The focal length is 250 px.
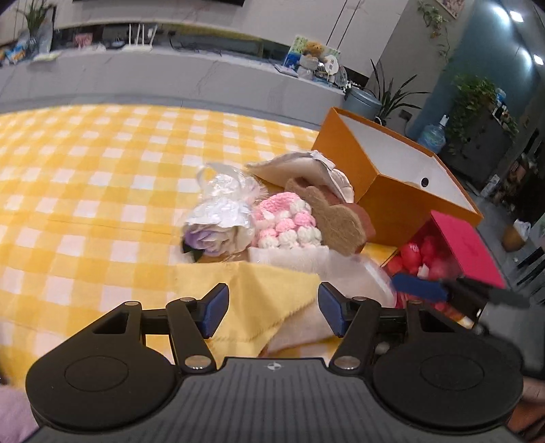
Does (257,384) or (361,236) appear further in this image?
(361,236)

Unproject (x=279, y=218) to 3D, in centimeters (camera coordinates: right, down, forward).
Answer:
(0.6, -1.0, 26.4)

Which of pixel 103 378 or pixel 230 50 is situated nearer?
pixel 103 378

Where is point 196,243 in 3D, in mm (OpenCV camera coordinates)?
(-74, 15, 236)

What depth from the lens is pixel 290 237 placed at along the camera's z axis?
249mm

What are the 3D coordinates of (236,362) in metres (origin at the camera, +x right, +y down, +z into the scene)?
(-0.010, 0.037, 0.062)

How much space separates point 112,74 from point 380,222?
1.688 meters

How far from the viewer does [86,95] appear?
45.44 inches

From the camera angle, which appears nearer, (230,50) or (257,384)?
(257,384)

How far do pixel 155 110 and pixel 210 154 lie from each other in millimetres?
191

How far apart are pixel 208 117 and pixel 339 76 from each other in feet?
5.361

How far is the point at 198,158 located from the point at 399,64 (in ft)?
7.118

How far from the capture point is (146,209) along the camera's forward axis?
27.2cm

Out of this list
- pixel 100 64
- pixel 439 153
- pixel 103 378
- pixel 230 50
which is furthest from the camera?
pixel 439 153

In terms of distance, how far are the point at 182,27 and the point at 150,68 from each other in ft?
1.295

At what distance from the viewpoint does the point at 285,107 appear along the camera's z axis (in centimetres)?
161.7

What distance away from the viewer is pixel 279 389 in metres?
0.053

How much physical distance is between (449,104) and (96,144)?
9.497 feet

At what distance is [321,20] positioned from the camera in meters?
1.336

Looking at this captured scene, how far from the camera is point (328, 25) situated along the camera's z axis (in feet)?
4.485

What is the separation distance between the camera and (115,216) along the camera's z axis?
0.249 m

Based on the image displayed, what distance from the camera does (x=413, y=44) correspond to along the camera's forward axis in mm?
1485

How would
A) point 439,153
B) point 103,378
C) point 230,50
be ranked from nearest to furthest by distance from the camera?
point 103,378 → point 230,50 → point 439,153
